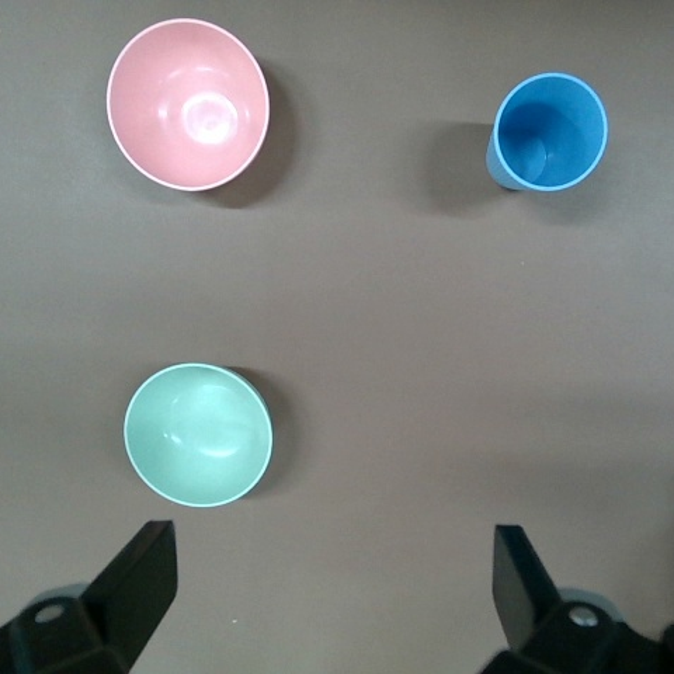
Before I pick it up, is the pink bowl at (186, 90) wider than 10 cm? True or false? true
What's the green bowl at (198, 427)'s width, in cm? approximately 13.3 cm
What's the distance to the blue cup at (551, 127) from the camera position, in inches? approximately 18.1 in
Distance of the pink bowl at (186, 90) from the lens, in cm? approximately 48.0 cm
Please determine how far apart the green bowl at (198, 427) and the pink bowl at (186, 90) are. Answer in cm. approximately 31.3 cm
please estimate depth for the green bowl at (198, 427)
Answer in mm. approximately 535 mm
